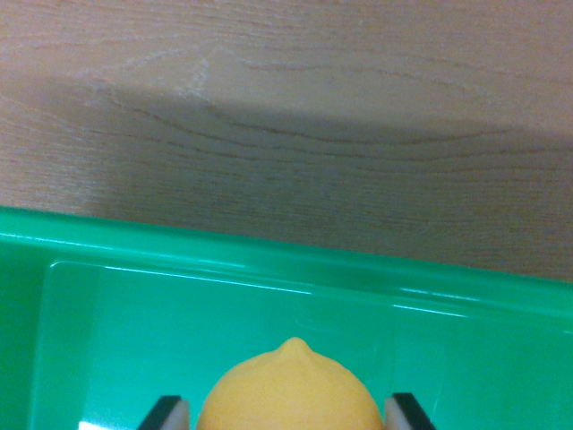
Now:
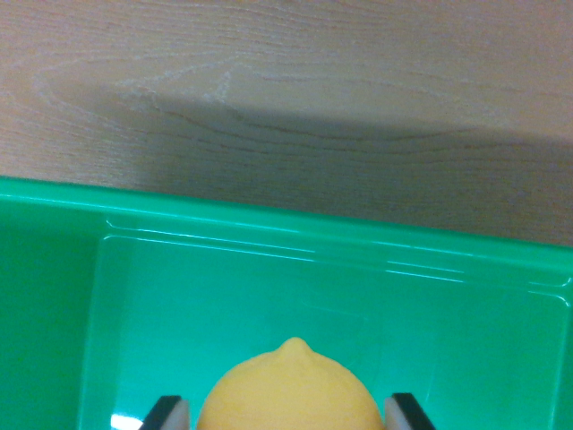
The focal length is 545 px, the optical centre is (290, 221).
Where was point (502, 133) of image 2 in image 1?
[546, 134]
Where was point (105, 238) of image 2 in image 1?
[52, 265]
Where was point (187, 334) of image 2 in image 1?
[154, 383]
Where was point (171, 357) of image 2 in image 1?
[134, 411]
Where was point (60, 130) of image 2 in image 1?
[0, 131]
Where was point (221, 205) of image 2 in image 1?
[180, 236]
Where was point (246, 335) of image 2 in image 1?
hidden
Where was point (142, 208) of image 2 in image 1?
[71, 239]
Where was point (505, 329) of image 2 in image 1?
[549, 379]
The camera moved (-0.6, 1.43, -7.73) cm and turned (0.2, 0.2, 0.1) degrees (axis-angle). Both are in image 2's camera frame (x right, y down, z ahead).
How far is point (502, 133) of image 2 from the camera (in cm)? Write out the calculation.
In image 1: (546, 134)
Lens distortion: small
With the camera's turn undone = (546, 134) rotated by (-0.2, -0.2, -0.1) degrees = (543, 136)
Shift in x = 543 - 502 = 41 px
Pixels from centre = 543 - 290 = 253 px
Depth = (focal length * move right - pixels from centre * move ahead) / shift = (545 * (-0.6) - 253 * (-7.73)) / 41 = (-327 - (-1955.69)) / 41 = 1628.69 / 41 = 39.7 cm
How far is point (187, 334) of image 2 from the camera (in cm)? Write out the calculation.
In image 1: (154, 383)
Lens distortion: small
With the camera's turn undone = (154, 383) rotated by (-0.2, -0.2, -0.1) degrees = (152, 385)
Shift in y = 385 - 334 = 51 px
Pixels from centre = 385 - 221 = 164 px
Depth = (focal length * move down - pixels from centre * move ahead) / shift = (545 * 1.43 - 164 * (-7.73)) / 51 = (779.35 - (-1267.72)) / 51 = 2047.07 / 51 = 40.1 cm
